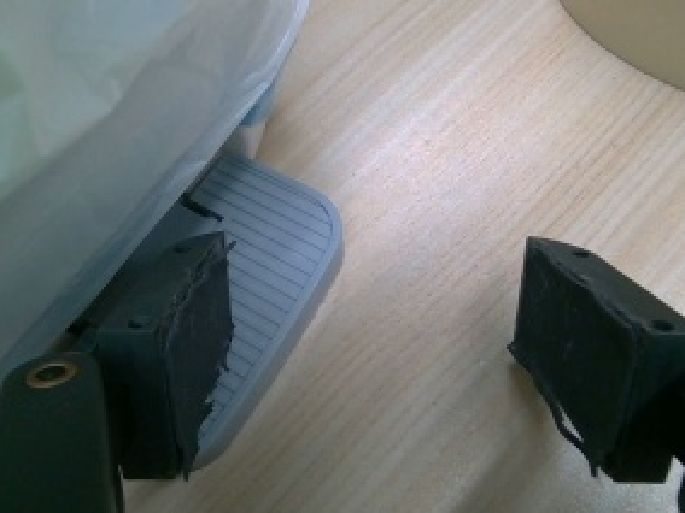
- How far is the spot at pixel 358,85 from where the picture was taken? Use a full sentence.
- From where the picture was taken, the spot at pixel 358,85 is about 15.3 centimeters away.
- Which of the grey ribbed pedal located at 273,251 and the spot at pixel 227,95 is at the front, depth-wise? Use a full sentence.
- The grey ribbed pedal located at 273,251 and the spot at pixel 227,95 differ in depth, and the closer of them is the spot at pixel 227,95.
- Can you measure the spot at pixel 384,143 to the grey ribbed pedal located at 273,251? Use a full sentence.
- Measured point to point, the spot at pixel 384,143 and the grey ribbed pedal located at 273,251 are 4.7 centimeters apart.
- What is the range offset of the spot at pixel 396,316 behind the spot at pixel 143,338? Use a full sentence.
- How much farther the spot at pixel 396,316 is than the spot at pixel 143,338 from the camera: 5.3 centimeters.
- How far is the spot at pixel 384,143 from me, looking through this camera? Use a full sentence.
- The depth of the spot at pixel 384,143 is 14.1 centimeters.
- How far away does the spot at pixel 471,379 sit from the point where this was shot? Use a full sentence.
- The spot at pixel 471,379 appears at a camera distance of 10.9 centimeters.
